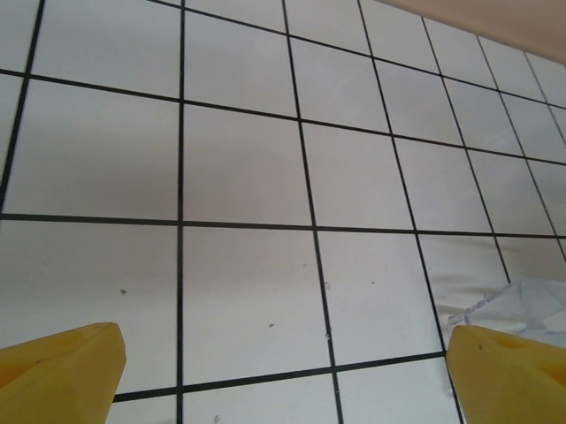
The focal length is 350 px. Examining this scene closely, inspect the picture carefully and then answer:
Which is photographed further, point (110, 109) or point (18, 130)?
point (110, 109)

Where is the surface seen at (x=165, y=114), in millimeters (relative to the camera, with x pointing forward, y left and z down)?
(258, 85, -74)

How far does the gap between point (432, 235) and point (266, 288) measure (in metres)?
0.166

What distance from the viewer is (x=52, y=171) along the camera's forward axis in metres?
0.213

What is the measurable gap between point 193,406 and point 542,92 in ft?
1.950

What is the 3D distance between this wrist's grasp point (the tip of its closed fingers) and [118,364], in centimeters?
4.5

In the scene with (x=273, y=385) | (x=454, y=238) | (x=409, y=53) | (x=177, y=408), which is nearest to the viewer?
(x=177, y=408)

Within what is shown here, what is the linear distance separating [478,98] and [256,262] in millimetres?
363

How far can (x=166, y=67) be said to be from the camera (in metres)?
0.273

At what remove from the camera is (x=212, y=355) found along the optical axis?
0.208 meters

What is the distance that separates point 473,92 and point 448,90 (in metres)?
0.045

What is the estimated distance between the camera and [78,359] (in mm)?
74

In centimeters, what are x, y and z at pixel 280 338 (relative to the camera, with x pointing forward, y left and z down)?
(22.7, 0.0, 8.1)

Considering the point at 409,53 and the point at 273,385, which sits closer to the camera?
the point at 273,385

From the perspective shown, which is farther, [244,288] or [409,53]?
[409,53]

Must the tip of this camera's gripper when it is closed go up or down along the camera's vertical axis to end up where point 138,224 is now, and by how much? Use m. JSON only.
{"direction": "up", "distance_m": 0.027}

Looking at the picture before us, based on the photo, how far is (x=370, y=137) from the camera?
12.95 inches

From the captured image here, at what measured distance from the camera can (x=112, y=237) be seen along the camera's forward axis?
0.212 m

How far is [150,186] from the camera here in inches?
9.18

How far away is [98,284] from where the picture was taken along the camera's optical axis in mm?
200

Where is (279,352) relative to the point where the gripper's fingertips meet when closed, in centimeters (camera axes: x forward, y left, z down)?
(13.0, 0.3, 5.5)

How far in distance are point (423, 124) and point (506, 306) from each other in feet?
0.633

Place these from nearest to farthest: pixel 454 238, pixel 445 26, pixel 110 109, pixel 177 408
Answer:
pixel 177 408, pixel 110 109, pixel 454 238, pixel 445 26

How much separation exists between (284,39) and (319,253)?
0.700 feet

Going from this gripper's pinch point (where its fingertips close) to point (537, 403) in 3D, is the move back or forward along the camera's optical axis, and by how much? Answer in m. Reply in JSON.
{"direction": "back", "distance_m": 0.032}

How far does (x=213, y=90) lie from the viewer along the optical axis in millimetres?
282

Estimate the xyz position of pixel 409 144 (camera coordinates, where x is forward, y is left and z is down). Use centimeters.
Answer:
(34.6, -12.8, -6.9)
